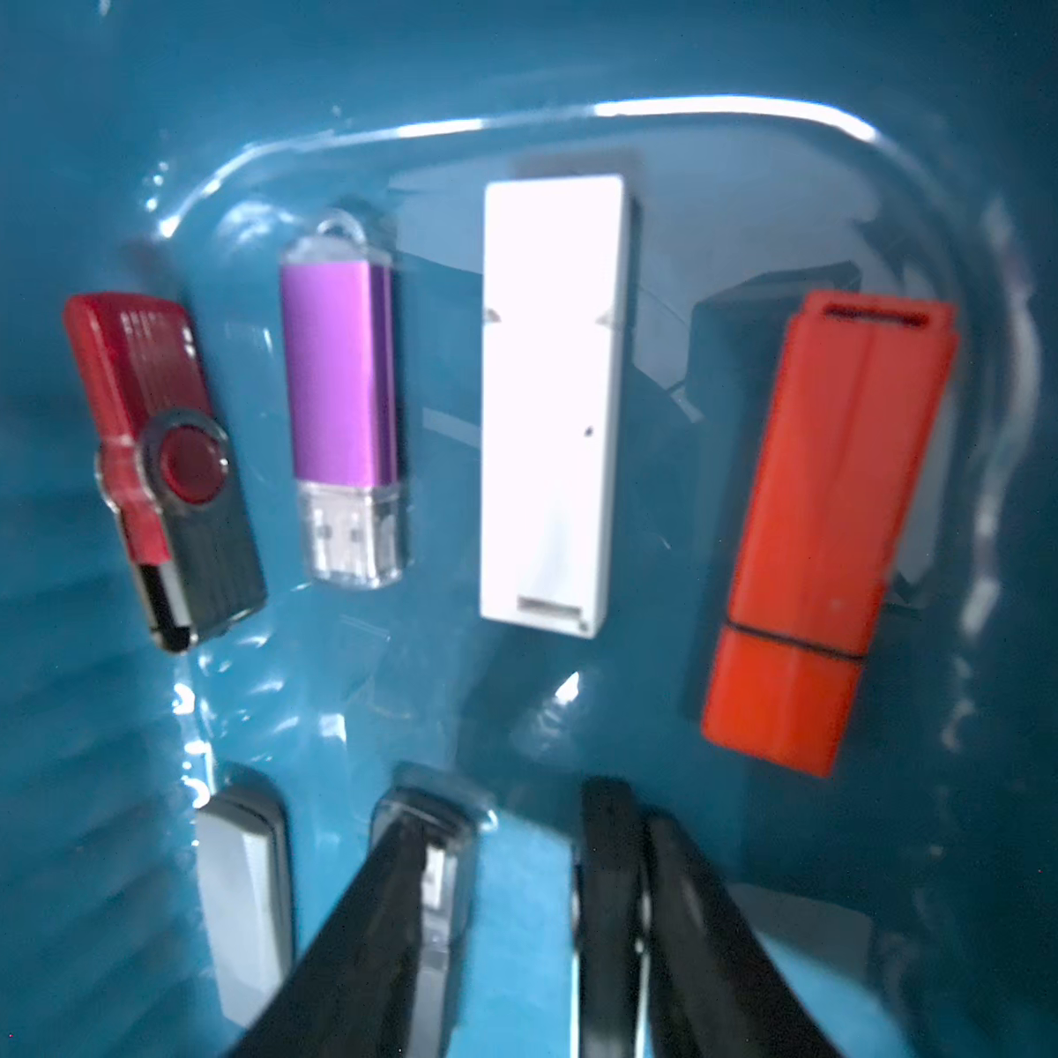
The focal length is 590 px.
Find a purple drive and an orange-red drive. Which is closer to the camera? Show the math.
Purple drive: pixel (335, 273), depth ≈ 9.1 cm
Orange-red drive: pixel (870, 350), depth ≈ 7.0 cm
Comparison: 7.0 < 9.1
Answer: orange-red drive
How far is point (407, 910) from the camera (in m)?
0.084
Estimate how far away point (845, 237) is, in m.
0.071
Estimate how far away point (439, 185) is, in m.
0.089
